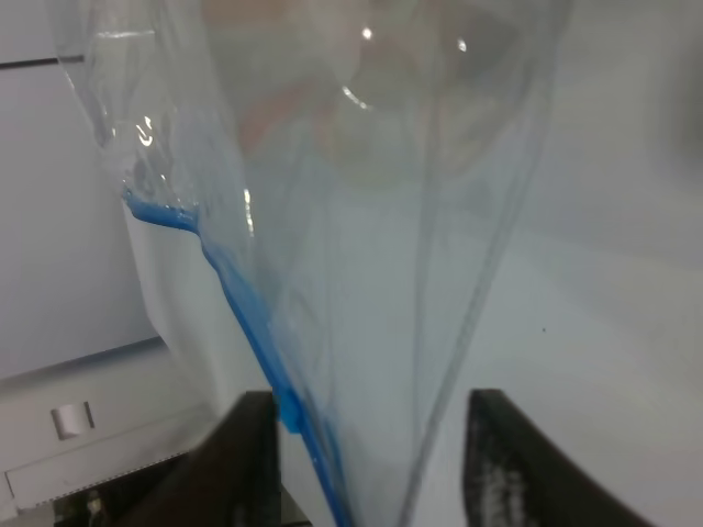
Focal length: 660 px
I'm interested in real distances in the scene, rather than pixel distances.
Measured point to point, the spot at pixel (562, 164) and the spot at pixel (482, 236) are 0.045 m apart.
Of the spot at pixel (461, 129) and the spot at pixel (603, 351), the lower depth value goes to the spot at pixel (603, 351).
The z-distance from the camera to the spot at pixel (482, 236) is 0.216 m.
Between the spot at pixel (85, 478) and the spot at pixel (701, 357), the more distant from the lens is the spot at pixel (85, 478).
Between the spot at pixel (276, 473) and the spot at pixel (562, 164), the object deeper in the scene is the spot at pixel (562, 164).
